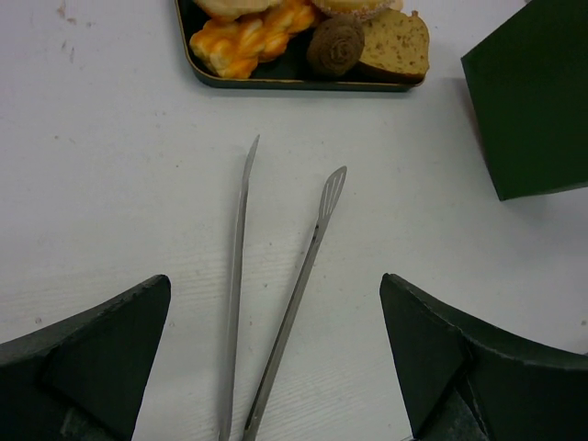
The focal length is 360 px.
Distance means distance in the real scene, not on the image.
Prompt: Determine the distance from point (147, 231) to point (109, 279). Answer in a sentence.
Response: Between point (147, 231) and point (109, 279), the distance is 4.8cm.

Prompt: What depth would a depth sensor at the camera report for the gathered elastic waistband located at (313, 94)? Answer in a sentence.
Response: I can't see the gathered elastic waistband here.

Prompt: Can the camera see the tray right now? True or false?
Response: true

